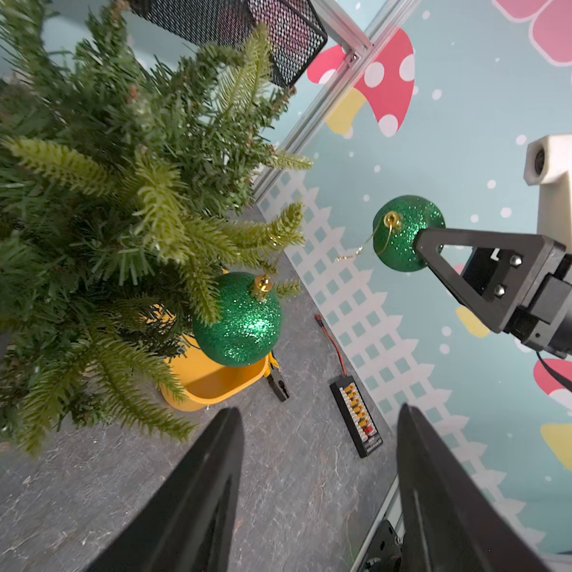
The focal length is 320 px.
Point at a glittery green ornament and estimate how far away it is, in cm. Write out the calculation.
Pixel: (236, 342)
Edge pixels: (216, 361), (267, 277)
Apparent size = √((267 − 216)² + (361 − 277)²) = 98 px
True size ≈ 5.6 cm
Depth = focal length × true size / apparent size = 320 × 5.6 / 98 = 18.3 cm
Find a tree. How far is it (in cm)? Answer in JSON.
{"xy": [64, 243], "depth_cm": 19.6}
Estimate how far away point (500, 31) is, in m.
0.565
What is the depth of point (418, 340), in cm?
70.8
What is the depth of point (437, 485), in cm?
6.5
